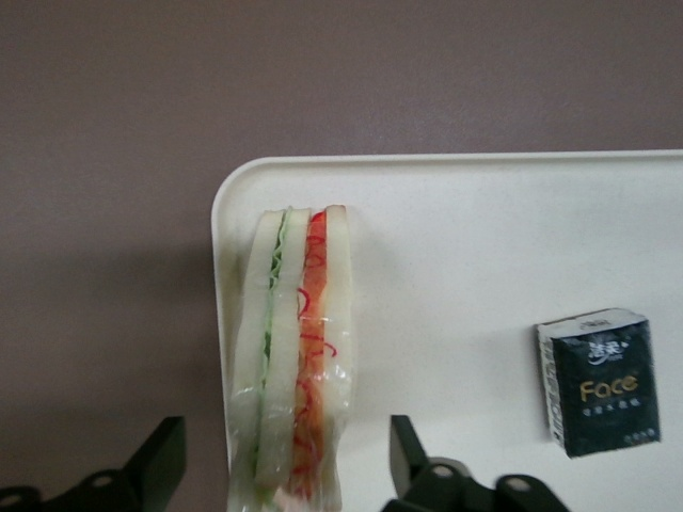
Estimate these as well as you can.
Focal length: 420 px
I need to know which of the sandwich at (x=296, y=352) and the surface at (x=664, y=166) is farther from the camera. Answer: surface at (x=664, y=166)
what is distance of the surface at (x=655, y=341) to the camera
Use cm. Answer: 25.1
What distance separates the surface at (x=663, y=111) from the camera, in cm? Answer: 23.4
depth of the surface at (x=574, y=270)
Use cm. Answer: 24.4
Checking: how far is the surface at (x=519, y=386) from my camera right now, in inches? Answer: 9.9
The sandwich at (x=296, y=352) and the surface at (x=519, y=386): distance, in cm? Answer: 15.8
